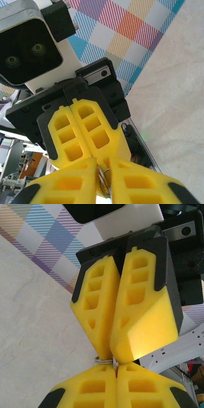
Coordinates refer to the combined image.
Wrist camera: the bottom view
(1) What's the depth of the key at <114, 363> in this frame? [centimeters] Tell me briefly.
Solution: About 8.2 centimeters from the camera.
(2) To line the hand up with the key at <114, 363>, how far left or right, and how far up or down? [centimeters] Tell me briefly.
Solution: You'd go 0.1 centimeters to the left and 1.1 centimeters up.
